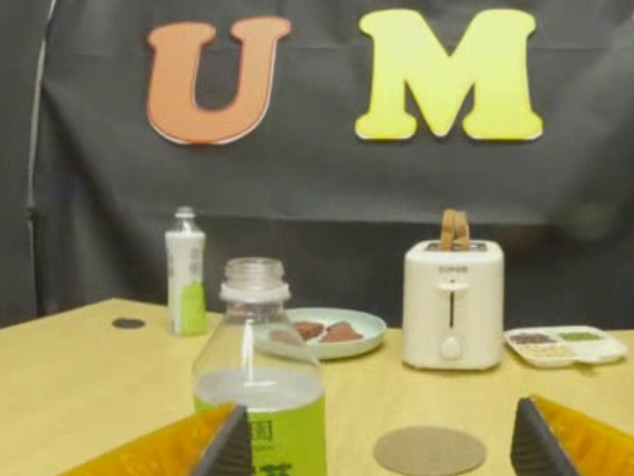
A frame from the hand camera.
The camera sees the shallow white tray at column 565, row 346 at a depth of 0.648 m.
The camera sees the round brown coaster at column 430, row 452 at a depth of 0.390 m.
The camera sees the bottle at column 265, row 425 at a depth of 0.206 m.
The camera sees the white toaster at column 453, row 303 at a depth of 0.615 m.
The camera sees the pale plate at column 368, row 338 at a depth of 0.717 m.
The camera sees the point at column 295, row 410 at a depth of 0.211 m.
